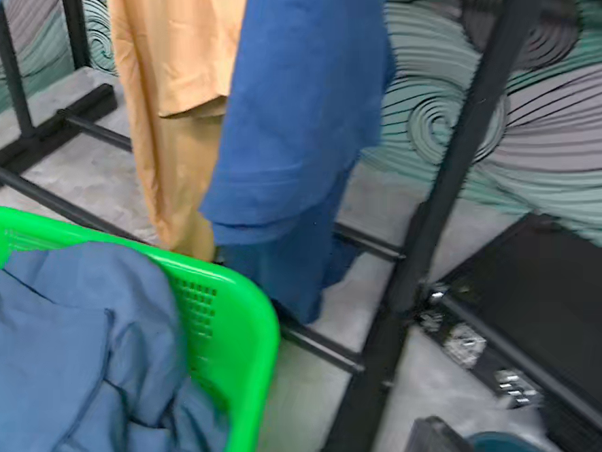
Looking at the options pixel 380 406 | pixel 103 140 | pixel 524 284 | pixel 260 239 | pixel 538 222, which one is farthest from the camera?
pixel 103 140

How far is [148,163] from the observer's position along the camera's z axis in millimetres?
541

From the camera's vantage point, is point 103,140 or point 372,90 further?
point 103,140

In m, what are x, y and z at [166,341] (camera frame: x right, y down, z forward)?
(-0.117, 0.093, 0.390)

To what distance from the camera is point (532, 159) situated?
685 mm

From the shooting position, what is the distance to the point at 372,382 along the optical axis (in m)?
0.471

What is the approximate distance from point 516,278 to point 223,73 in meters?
0.420

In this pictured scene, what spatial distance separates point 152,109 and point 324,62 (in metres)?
0.401

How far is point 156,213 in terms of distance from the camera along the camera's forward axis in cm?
54.8

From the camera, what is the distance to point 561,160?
26.43 inches

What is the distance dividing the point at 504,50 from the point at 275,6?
8.64 inches

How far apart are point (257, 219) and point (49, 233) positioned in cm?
32.1

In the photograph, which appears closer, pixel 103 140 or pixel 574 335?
pixel 574 335

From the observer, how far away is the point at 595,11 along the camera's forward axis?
57.0cm

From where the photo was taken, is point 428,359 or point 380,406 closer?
point 380,406

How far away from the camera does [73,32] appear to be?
830mm

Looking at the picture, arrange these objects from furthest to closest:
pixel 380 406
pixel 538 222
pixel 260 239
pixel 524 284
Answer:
pixel 538 222, pixel 524 284, pixel 380 406, pixel 260 239

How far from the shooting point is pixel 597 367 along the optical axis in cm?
49.5

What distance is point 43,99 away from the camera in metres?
0.757

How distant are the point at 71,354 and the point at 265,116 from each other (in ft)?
0.924

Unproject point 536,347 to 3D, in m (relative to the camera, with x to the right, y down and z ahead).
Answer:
(0.201, 0.098, 0.496)

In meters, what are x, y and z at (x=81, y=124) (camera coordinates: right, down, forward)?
(-0.361, -0.158, 0.689)

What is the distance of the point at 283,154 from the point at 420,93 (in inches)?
21.19
